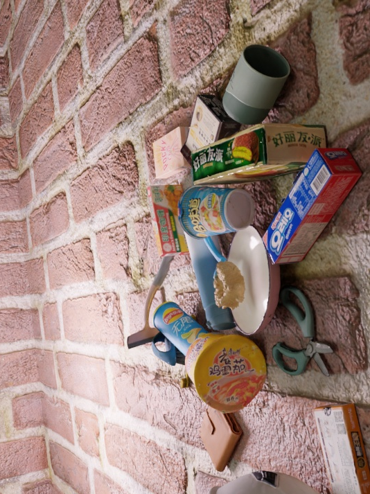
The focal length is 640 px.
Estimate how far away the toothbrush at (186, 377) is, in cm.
143.0
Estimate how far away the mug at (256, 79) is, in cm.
103.9
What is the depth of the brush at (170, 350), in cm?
142.0
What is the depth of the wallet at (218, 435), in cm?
131.5
